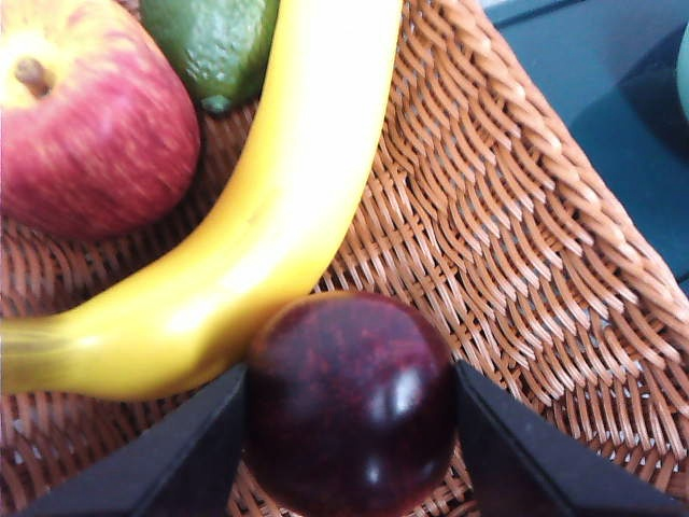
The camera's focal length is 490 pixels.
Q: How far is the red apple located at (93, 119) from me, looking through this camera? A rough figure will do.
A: about 5 in
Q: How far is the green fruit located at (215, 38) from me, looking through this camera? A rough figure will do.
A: about 6 in
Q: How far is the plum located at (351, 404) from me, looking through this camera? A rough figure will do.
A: about 4 in
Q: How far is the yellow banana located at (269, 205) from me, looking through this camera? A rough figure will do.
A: about 6 in
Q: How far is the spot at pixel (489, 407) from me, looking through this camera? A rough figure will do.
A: about 4 in
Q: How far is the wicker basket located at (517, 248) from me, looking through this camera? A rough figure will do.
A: about 7 in
